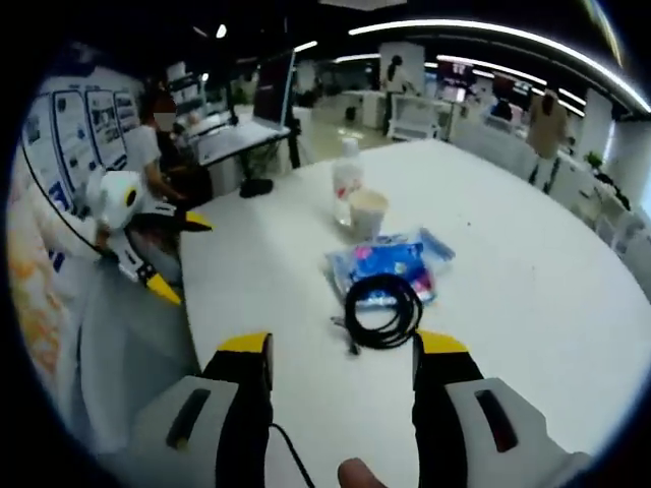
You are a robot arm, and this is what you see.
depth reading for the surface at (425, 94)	294 centimeters
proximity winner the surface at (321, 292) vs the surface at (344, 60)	The surface at (321, 292)
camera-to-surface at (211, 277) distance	35 centimeters
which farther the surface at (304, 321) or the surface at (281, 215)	The surface at (281, 215)
